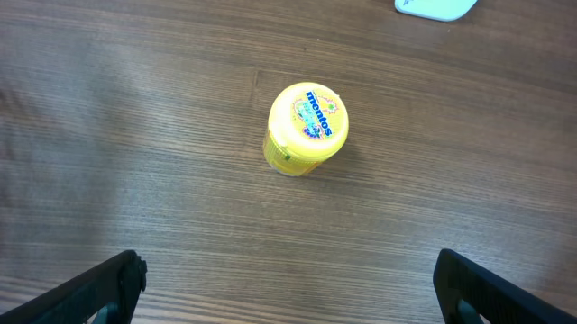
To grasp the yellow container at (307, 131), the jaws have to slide right.
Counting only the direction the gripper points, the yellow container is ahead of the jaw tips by four inches.
